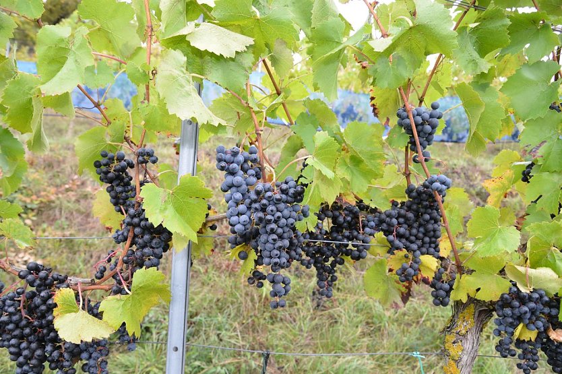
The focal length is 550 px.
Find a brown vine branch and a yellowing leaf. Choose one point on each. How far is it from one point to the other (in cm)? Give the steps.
Brown vine branch: pixel (428, 174), depth ≈ 93.8 cm
Yellowing leaf: pixel (136, 300), depth ≈ 88.3 cm
Gap in the image plane ≈ 52.7 cm
Depth gap = 93.8 − 88.3 = 5.5 cm
Distance = √(gap in the image plane² + depth gap²) = √(52.7² + 5.5²) = 53.0 cm
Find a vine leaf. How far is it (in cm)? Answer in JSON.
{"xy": [181, 90], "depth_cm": 81.3}
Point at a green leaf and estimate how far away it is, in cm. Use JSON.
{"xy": [330, 54], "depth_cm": 87.4}
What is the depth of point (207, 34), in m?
0.801
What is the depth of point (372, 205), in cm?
102.2
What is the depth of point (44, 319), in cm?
89.4
